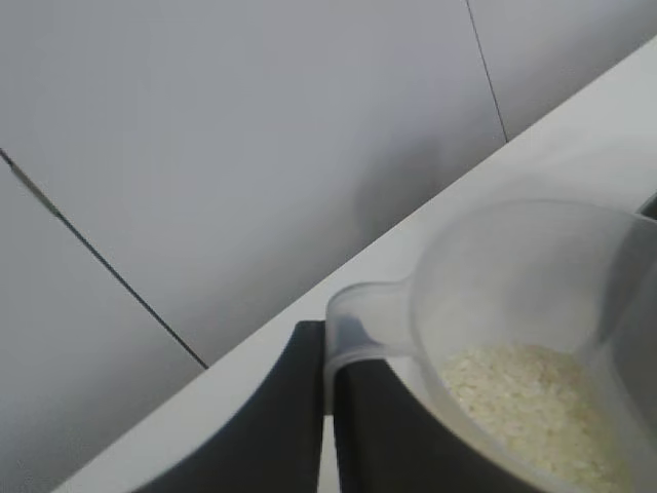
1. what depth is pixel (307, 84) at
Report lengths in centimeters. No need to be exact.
43 cm
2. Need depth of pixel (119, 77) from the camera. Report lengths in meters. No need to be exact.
0.36 m
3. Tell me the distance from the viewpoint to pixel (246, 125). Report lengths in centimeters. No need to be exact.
42 cm
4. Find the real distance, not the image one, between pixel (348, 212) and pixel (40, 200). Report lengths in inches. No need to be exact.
10 in
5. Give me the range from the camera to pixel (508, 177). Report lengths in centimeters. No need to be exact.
45 cm
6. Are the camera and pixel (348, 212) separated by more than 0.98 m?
No
